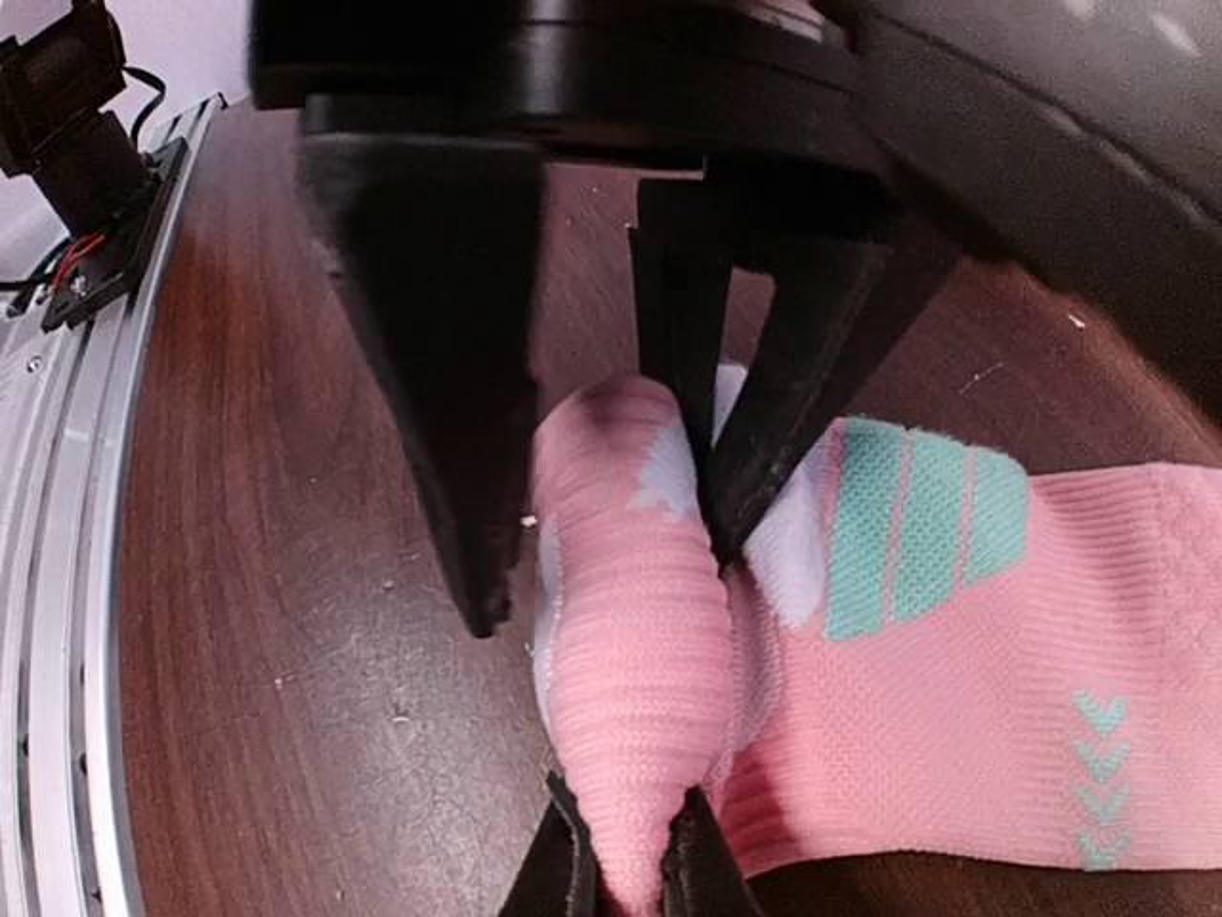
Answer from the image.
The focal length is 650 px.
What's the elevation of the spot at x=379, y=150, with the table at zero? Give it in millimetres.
101 millimeters
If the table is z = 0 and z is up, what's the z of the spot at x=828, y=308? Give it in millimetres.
59 millimeters
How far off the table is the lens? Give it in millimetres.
121 millimeters
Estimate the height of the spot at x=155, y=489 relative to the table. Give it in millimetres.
0 millimeters
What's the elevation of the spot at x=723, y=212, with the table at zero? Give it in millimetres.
58 millimeters
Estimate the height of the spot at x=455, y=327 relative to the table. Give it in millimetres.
83 millimeters
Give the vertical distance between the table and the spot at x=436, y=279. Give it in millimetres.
88 millimeters
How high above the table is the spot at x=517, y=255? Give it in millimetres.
87 millimeters
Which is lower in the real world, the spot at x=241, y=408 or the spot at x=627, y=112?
the spot at x=241, y=408
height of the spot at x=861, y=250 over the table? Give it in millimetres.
67 millimeters
